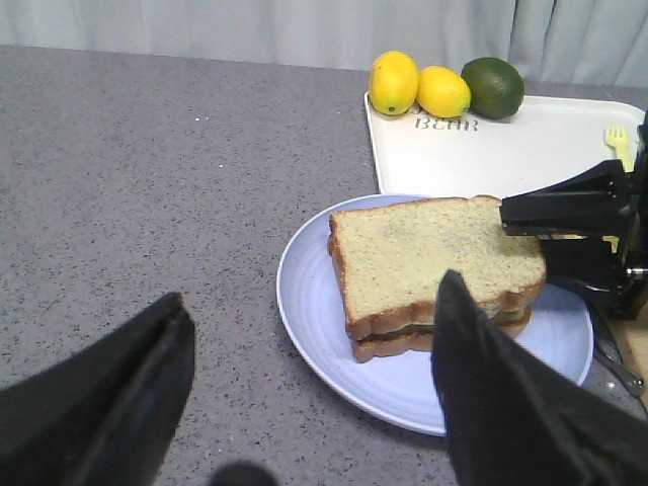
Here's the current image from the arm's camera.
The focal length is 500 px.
Question: What is the camera-relative position of the lime, in millimeters, with the axes x right, y down, z forward?
Answer: (204, -161, 604)

